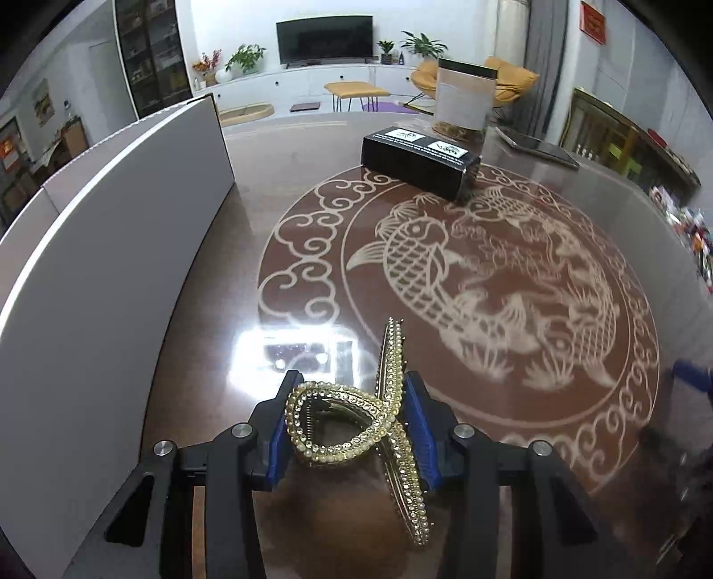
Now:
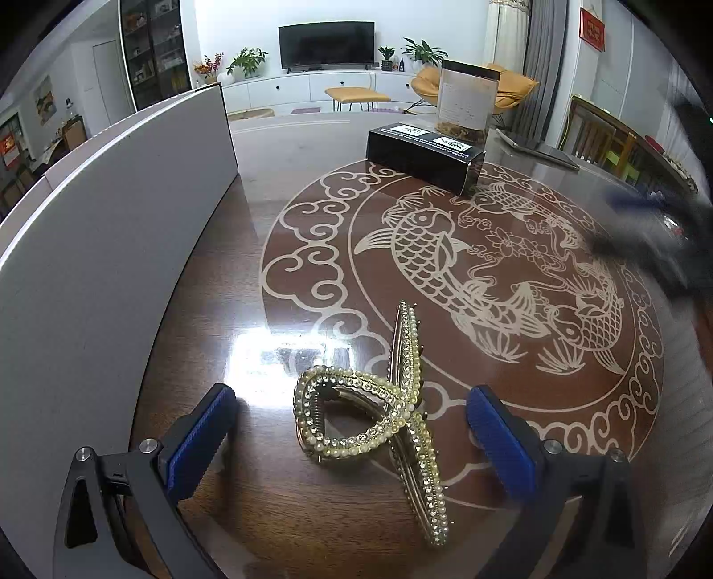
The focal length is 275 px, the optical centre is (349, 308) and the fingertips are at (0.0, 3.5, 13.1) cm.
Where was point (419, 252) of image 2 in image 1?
[410, 266]
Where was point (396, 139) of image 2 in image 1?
[390, 145]
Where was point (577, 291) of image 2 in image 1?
[570, 301]
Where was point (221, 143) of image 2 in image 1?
[215, 155]
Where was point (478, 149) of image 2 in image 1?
[475, 153]
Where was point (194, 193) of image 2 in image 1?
[191, 209]
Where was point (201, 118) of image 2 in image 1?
[196, 132]
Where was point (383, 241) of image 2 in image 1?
[375, 255]
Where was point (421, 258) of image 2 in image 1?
[413, 272]
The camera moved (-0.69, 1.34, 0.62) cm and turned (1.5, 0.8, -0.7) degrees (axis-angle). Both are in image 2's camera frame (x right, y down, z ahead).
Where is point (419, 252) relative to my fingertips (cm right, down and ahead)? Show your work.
Match in image 1: (410, 266)
Lens distortion: small
Corrected for the turn = (410, 266) rotated by (-1.5, -0.8, 0.7) degrees = (406, 274)
Disparity in y = 274 − 252 = 22 px
Pixels from centre = 274 − 308 = -34 px
Depth = (focal length × move down − pixels from centre × move ahead) ÷ disparity = (275 × 1.34 − (-34) × 0.62) ÷ 22 = (368.5 − (-21.08)) ÷ 22 = 389.58 ÷ 22 = 17.7 cm
Right of the camera ≈ 4.6 cm
Down from the camera ≈ -3.8 cm
Offset = (right, down, depth) − fingertips = (4.6, -3.8, 17.7) − (0.0, 3.5, 13.1) = (4.6, -7.3, 4.6) cm
Is that point where the fingertips would close? no
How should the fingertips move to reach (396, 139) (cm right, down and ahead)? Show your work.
Match in image 1: (390, 145)
Lens distortion: too large to triangulate
Depth ≈ 21.4 cm
Right of the camera ≈ 4.3 cm
Down from the camera ≈ -15.6 cm
Offset = (right, down, depth) − fingertips = (4.3, -15.6, 21.4) − (0.0, 3.5, 13.1) = (4.3, -19.1, 8.3) cm
Is that point where the fingertips would close? no
